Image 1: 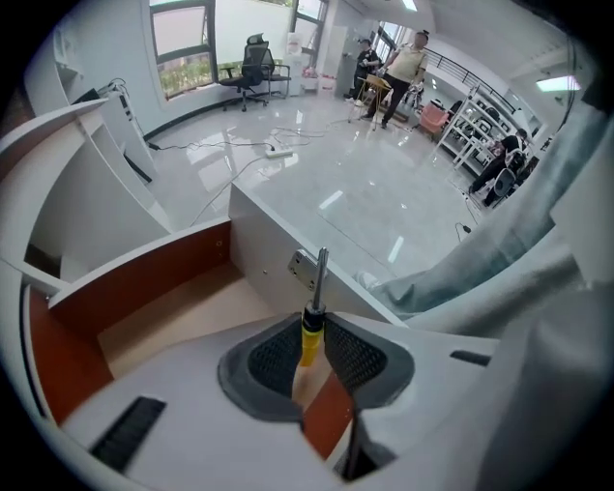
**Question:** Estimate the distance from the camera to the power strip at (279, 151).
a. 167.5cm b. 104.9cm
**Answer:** b

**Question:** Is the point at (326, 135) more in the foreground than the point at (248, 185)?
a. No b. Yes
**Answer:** a

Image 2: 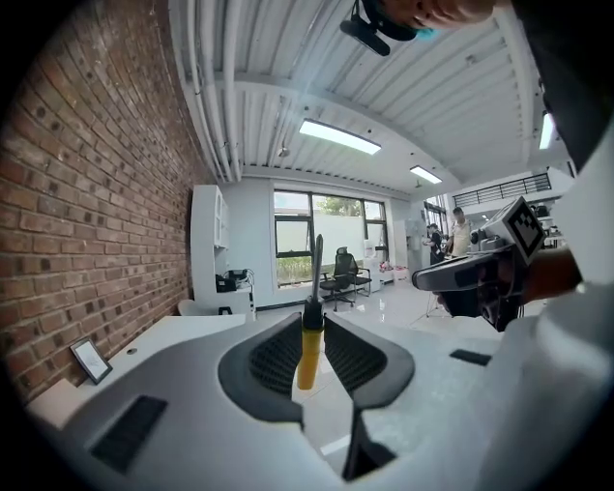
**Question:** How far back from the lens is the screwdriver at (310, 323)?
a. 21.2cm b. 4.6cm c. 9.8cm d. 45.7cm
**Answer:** c

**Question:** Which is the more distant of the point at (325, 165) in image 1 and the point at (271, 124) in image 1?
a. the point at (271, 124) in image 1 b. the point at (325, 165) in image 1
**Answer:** a

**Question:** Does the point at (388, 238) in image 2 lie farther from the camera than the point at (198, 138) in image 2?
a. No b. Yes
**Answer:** b

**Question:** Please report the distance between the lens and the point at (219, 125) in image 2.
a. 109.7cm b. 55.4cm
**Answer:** a

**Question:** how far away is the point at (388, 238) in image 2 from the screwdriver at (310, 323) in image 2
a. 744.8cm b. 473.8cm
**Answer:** b

